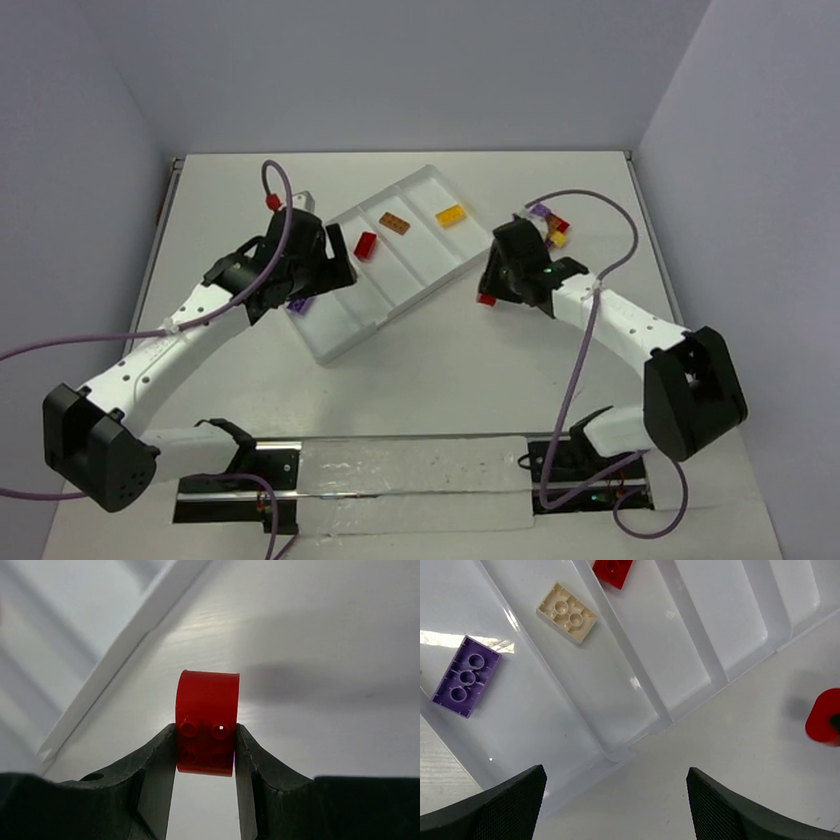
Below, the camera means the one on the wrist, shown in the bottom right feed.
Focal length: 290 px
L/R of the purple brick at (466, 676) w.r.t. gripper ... Left.
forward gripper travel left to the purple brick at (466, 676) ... 12 cm.
